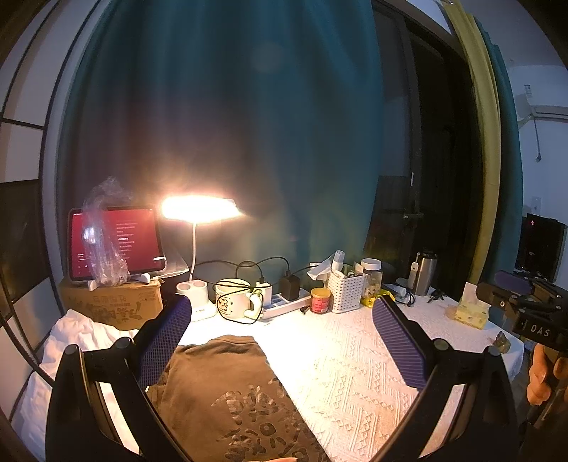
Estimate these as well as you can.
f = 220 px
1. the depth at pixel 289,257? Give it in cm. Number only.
62.8
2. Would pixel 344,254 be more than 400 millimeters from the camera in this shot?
Yep
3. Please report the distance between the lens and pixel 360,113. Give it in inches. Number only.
19.3
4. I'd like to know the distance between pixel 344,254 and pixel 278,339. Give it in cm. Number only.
33.3
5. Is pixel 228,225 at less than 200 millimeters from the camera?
Nope
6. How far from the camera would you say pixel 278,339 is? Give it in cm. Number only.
47.8
